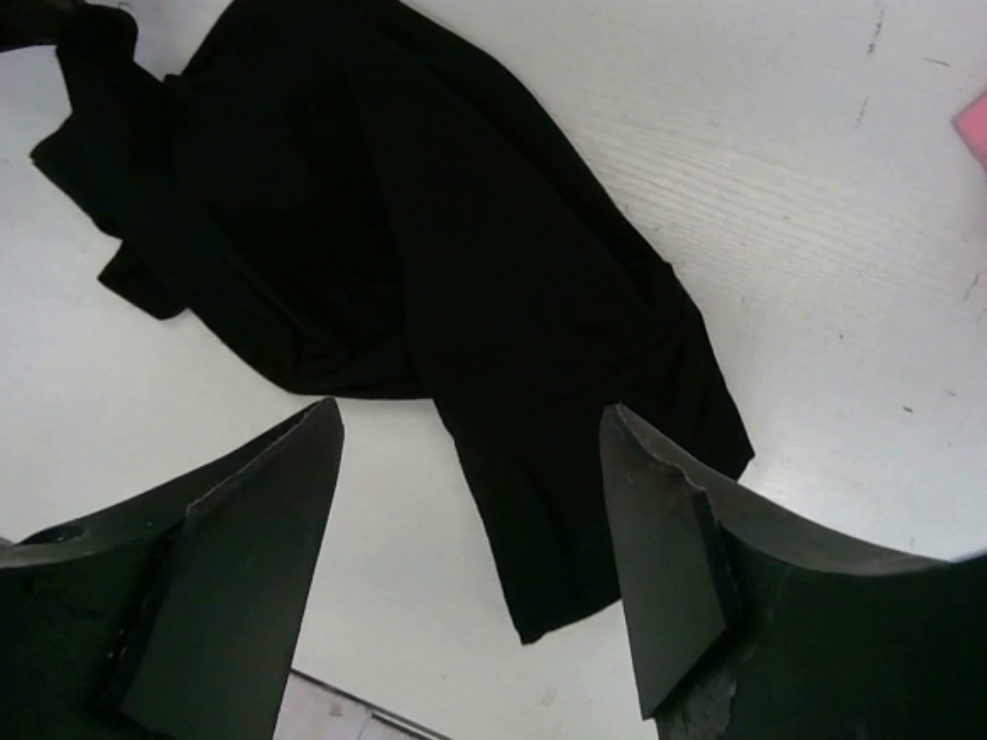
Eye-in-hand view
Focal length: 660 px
Current distance from fingertips to the black cloth at (348,190)? No need to be exact. Spell it out. twenty-one centimetres
